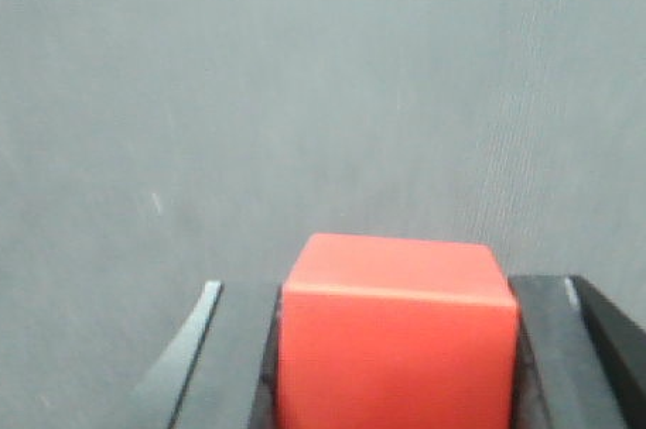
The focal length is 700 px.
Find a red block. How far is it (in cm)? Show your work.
Pixel: (400, 328)
Edge pixels: (278, 365), (510, 375)
Size in the image = √((510 - 278)² + (375 - 365)²) = 232 px
Actual size ≈ 3.2 cm
Depth = focal length × actual size / size in the image = 700 × 3.2 / 232 = 9.7 cm
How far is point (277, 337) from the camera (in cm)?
9.9
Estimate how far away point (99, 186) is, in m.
0.285
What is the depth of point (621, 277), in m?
0.271
